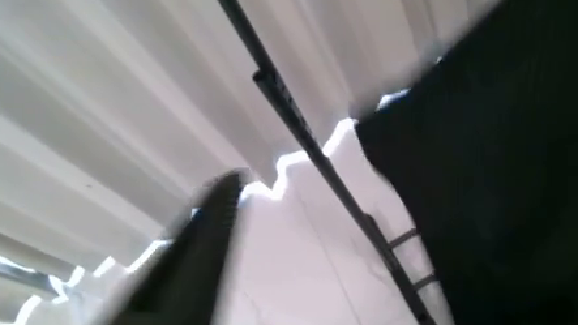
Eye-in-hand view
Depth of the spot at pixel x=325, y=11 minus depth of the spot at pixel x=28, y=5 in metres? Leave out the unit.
0.24

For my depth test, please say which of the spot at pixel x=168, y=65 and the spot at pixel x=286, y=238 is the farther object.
spot at pixel x=286, y=238

